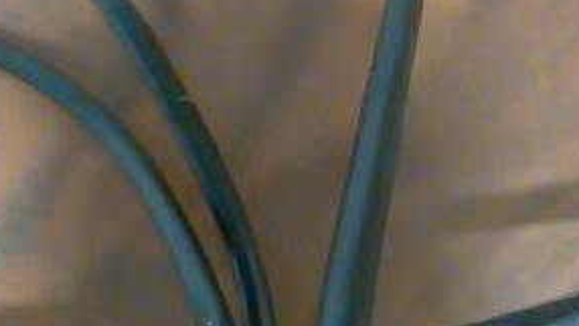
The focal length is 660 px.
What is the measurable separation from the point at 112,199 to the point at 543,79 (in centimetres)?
7.2

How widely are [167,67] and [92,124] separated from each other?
1.6 centimetres

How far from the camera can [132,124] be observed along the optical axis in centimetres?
11.0

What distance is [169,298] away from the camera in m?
0.11

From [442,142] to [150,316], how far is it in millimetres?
55

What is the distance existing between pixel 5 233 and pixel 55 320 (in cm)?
1.7

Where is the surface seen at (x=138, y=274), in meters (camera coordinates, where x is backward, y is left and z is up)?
(-0.107, 0.025, -0.019)

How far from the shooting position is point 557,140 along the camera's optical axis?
0.10 meters

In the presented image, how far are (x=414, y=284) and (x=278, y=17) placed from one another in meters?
0.05

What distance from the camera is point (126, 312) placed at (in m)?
0.11

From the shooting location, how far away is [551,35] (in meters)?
0.11

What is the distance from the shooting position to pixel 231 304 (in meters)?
0.10

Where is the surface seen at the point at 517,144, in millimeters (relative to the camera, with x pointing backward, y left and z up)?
(-105, -36, 3)

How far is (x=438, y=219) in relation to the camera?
10.5 centimetres

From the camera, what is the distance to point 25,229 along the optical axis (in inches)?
4.30

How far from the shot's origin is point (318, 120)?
0.11 meters

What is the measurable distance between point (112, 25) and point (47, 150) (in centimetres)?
2.4

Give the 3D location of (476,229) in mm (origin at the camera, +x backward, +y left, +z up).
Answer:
(-104, -29, -11)
